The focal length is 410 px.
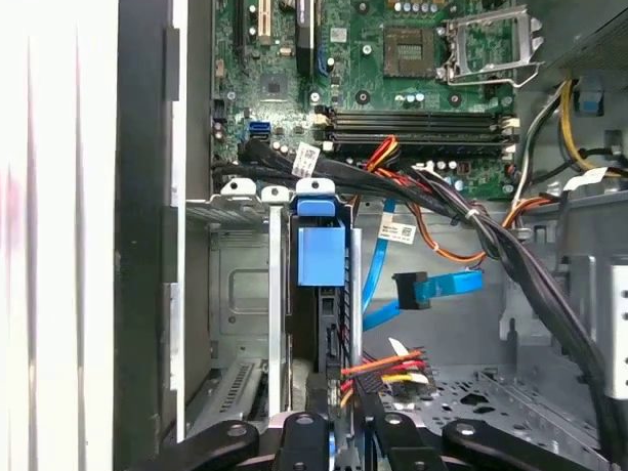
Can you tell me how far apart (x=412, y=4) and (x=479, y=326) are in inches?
10.67

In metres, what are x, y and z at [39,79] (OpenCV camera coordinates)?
(-0.228, -0.130, 0.335)

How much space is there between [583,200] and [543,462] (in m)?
0.200

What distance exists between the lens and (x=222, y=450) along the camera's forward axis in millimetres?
95

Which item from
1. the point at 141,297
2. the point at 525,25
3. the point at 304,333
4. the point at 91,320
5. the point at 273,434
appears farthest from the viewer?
the point at 91,320

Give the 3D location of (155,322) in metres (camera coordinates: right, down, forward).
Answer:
(-0.064, 0.035, 0.162)

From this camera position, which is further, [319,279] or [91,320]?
[91,320]

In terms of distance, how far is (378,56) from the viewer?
12.89 inches

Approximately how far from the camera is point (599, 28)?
247mm

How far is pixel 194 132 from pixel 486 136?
22.4 centimetres

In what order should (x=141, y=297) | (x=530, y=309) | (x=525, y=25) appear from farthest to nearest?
1. (x=525, y=25)
2. (x=530, y=309)
3. (x=141, y=297)

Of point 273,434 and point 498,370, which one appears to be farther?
point 498,370

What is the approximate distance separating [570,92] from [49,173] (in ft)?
1.394

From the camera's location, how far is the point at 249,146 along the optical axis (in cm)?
27.6

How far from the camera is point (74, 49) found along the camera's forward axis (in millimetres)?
336

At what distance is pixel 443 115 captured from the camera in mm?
320

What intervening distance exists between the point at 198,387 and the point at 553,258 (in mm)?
249

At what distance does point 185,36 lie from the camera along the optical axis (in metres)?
0.172

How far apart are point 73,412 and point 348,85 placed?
1.145 feet

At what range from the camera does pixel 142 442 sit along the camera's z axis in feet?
0.525

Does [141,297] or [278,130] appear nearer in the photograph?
[141,297]

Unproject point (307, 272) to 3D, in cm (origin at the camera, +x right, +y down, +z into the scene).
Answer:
(-0.3, 1.7, 18.1)

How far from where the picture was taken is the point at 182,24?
0.171m
